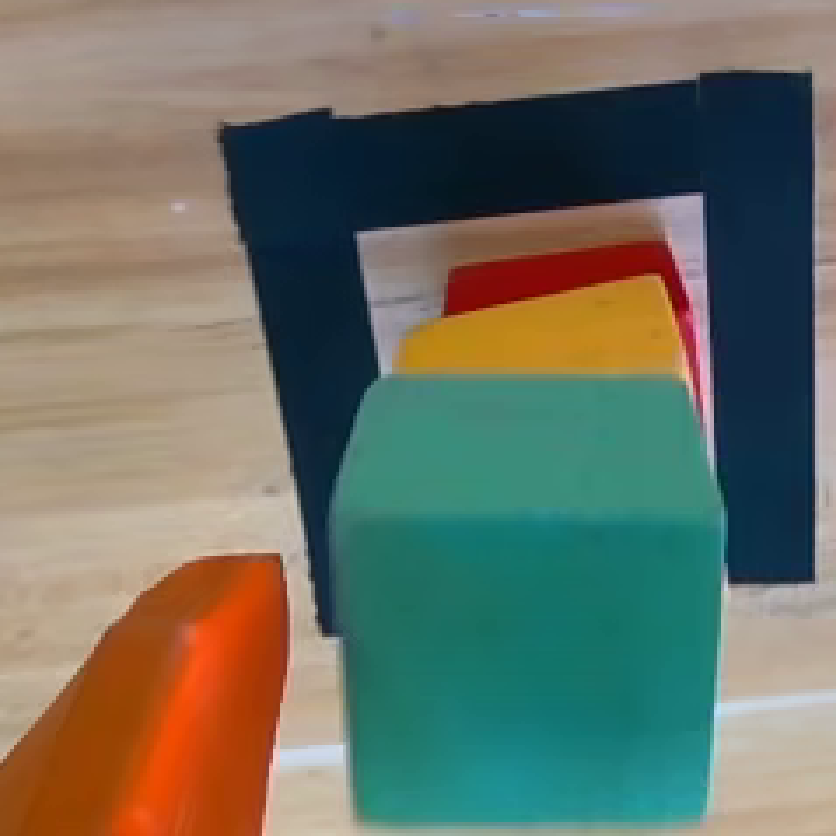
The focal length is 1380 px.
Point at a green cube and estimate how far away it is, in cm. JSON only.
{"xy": [526, 526], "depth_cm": 14.1}
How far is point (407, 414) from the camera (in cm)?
15.8
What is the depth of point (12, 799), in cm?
10.0
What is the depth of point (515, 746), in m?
0.15
